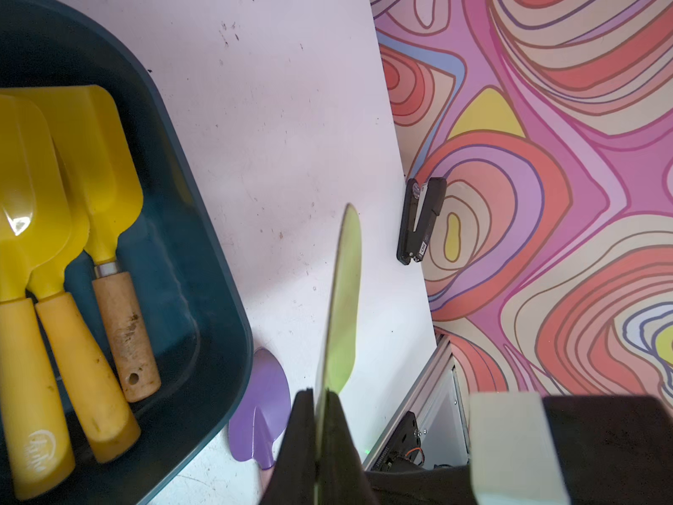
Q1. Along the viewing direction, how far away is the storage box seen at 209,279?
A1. Estimated at 197 millimeters.

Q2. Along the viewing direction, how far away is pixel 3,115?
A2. Estimated at 127 millimeters.

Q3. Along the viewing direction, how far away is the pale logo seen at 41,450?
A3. Estimated at 142 millimeters.

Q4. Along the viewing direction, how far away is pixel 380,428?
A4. Estimated at 436 millimeters.

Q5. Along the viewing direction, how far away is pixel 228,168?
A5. Estimated at 262 millimeters.

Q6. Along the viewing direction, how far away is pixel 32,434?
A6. Estimated at 140 millimeters.

